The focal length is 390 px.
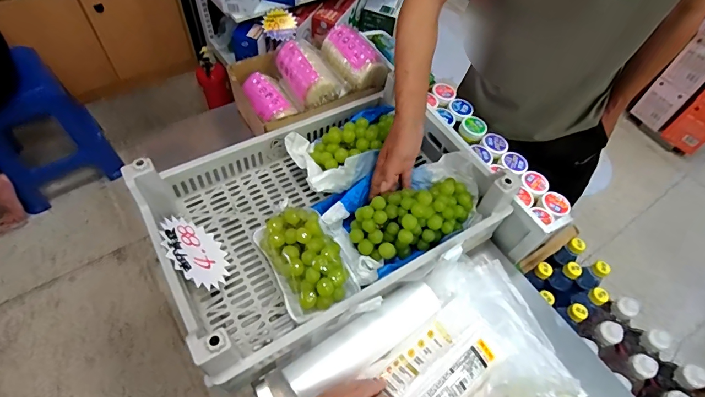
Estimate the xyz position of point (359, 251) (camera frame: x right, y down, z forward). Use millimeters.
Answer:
(12, 91, 678)

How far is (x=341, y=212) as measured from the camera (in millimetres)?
697

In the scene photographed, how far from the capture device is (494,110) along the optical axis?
98.1cm

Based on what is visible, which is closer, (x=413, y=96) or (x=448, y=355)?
(x=448, y=355)

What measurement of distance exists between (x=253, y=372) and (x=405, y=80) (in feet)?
1.74

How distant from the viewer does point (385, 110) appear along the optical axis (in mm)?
849

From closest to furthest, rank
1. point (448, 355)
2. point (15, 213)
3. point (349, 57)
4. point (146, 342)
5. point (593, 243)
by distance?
point (448, 355)
point (349, 57)
point (146, 342)
point (15, 213)
point (593, 243)

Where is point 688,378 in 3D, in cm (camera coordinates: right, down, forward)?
(62.8, 33.6, 72.9)

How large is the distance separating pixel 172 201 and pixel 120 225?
1.29 metres

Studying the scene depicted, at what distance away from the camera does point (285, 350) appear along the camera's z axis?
60.1 cm

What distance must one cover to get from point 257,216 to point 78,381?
1117 millimetres

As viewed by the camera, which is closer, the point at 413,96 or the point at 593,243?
the point at 413,96

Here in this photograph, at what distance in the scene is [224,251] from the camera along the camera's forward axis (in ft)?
2.25

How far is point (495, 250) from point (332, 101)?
451 mm

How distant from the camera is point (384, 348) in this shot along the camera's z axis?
0.60 meters

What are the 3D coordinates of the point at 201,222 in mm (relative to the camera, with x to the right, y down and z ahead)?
(-278, 44, 718)

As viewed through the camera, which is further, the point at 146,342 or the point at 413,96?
the point at 146,342

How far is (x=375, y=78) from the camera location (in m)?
0.84

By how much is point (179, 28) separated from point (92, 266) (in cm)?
128.3

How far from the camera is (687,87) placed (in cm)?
201.4

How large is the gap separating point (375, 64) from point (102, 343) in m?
1.37

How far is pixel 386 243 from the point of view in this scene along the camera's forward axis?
67.3cm

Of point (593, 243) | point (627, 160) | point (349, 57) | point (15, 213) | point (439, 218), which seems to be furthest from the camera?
point (627, 160)
